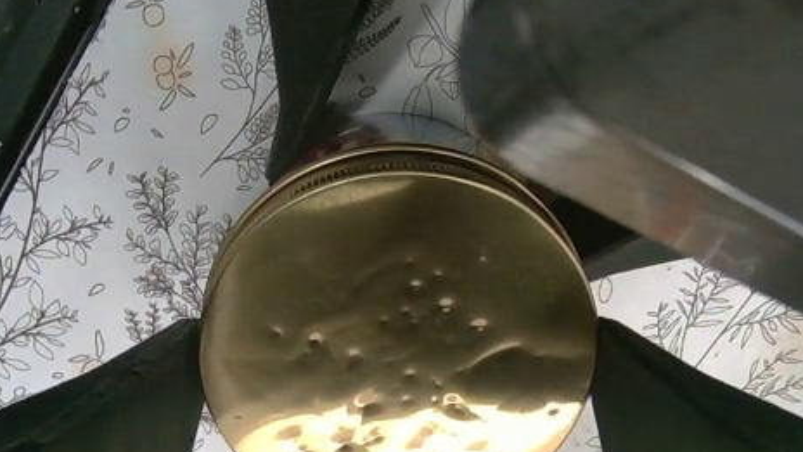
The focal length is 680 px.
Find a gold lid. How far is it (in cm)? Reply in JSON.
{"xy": [398, 326], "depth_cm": 13.4}
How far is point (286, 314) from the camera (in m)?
0.132
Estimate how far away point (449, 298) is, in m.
0.133
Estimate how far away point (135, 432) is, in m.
0.107
